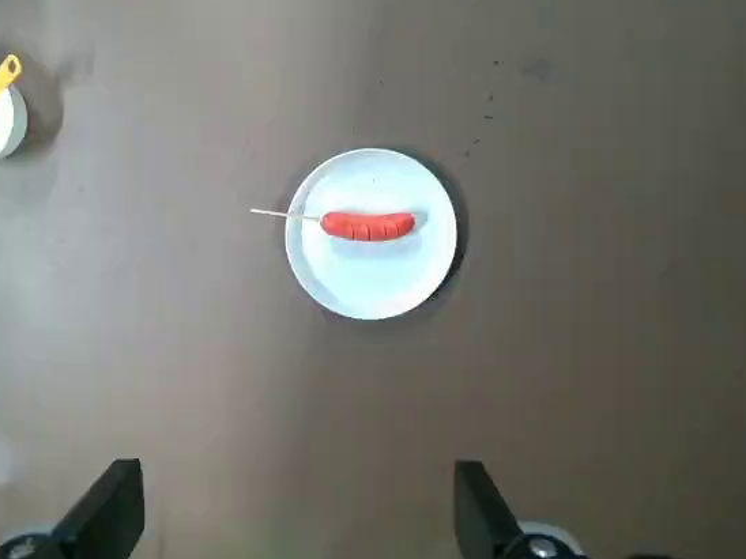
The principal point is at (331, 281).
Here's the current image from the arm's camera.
Q1. where's the red sausage relative to the fingertips? xyz in m, axes x right, y down, z forward
A1. 0.022, -0.113, 0.398

